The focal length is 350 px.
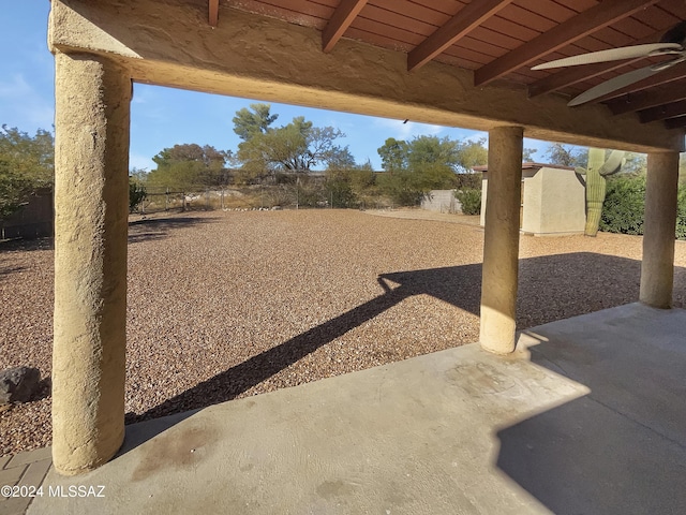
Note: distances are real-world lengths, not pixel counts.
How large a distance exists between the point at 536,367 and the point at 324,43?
10.8ft

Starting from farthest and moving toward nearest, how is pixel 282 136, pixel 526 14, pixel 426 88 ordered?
pixel 282 136
pixel 426 88
pixel 526 14

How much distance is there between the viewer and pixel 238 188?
84.9 ft

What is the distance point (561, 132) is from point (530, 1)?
193 cm

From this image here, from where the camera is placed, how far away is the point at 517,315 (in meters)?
4.98

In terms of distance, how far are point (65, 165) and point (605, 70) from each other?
3804mm

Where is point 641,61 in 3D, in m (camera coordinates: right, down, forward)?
(2.39, -1.57, 2.81)

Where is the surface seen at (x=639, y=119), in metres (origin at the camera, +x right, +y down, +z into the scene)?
(3.60, -1.67, 4.25)

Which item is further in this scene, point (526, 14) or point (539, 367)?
point (539, 367)

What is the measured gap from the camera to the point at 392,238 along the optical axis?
1210 centimetres

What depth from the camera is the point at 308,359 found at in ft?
11.6

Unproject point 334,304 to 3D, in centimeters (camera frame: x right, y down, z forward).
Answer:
(-12, 72, 538)

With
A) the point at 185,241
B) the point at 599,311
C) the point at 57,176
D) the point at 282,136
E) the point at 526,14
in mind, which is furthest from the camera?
the point at 282,136

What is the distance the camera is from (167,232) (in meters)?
12.0

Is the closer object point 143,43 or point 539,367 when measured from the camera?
point 143,43

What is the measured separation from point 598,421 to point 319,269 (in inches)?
220

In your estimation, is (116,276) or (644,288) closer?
(116,276)

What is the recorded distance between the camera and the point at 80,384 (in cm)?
195

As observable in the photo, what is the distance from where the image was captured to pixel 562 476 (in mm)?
2021

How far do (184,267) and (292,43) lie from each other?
5.98m

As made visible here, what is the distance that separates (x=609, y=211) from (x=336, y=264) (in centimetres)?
1211

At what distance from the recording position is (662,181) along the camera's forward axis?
4883 millimetres

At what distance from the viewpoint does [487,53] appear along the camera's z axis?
8.93 ft
